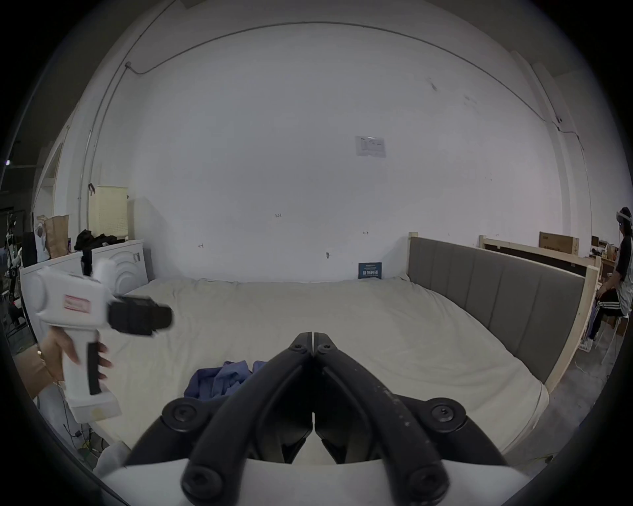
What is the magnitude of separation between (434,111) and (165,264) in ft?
8.90

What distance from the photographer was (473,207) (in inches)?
49.19

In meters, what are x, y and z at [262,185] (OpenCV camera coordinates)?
(-0.380, -0.472, 1.218)

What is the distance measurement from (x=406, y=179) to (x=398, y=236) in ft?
1.44

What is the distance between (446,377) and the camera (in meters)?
0.35

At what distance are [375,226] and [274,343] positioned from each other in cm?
102.0

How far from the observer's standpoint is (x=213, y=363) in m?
0.44

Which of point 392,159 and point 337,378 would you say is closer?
point 337,378

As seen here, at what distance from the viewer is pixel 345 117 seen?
44.78 inches

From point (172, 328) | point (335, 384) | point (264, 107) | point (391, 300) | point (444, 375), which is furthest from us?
point (264, 107)

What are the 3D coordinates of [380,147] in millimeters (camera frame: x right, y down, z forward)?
(468, -776, 1182)

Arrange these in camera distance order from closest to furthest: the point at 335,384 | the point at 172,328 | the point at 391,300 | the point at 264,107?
the point at 335,384, the point at 172,328, the point at 391,300, the point at 264,107

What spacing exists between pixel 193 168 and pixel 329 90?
1232mm

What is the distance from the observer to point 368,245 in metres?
1.30

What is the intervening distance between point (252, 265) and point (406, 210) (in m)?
1.19

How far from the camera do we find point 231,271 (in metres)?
1.31

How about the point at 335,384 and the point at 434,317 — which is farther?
the point at 434,317

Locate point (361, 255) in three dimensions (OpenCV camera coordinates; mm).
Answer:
(316, 11, 1305)

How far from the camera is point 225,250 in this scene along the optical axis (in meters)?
1.29

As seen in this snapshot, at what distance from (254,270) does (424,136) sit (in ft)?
5.61

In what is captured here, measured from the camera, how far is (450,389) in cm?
30.5

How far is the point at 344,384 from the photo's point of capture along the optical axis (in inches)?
2.39
